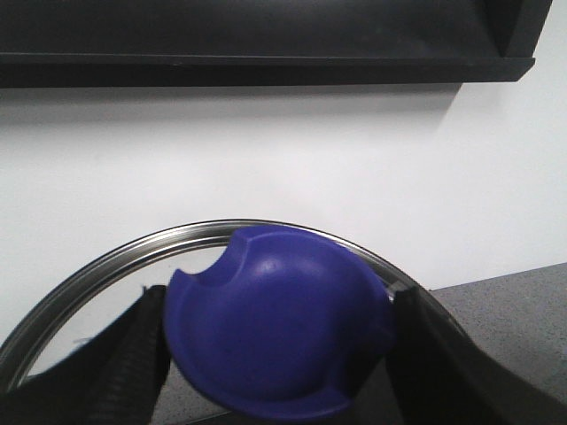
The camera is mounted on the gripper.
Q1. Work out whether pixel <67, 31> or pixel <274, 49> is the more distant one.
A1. Pixel <274, 49>

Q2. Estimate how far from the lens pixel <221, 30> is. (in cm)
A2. Approximately 30.3 cm

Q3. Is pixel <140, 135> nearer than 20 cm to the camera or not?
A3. Nope

